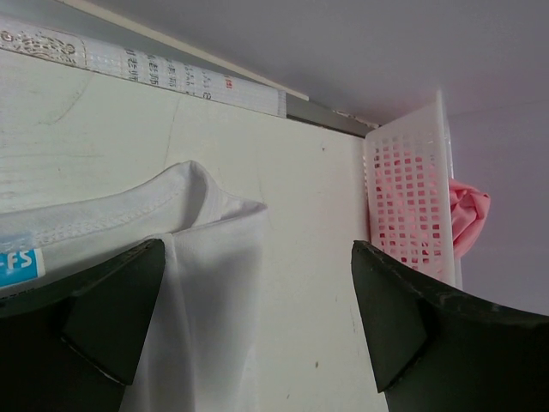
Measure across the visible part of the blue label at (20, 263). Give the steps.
Physical size: about 1.0 cm
Edge pixels: (19, 250), (23, 282)
Size in the image = sqrt((23 - 19)^2 + (282 - 250)^2) = 32 px
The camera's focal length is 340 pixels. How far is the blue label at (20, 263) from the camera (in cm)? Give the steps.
Distance from the camera = focal length * physical size / size in the image = 340 * 1.0 / 32 = 10.6 cm
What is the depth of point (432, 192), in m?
0.401
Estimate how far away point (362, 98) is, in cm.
38.3
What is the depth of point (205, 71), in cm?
20.3
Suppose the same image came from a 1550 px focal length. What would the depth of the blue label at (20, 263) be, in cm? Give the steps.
Distance from the camera = focal length * physical size / size in the image = 1550 * 1.0 / 32 = 48.4 cm
